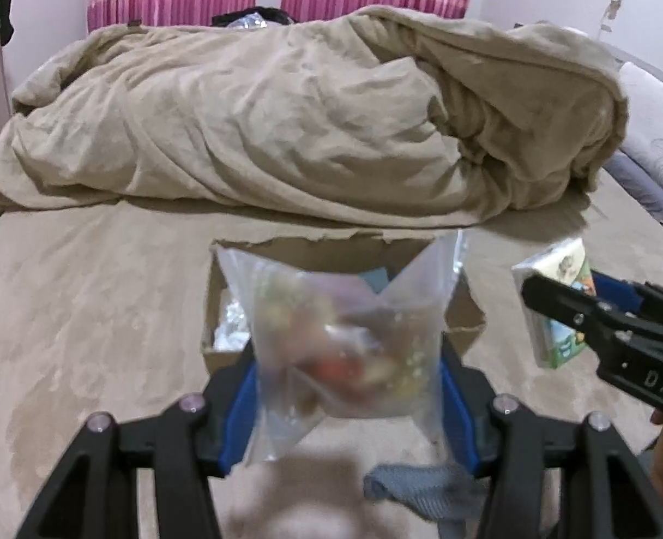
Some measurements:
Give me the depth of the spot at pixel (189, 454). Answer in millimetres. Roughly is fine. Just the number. 61
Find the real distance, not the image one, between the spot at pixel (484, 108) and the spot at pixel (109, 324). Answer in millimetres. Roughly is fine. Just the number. 570
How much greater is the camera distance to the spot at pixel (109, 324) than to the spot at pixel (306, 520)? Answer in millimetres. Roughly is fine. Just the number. 89
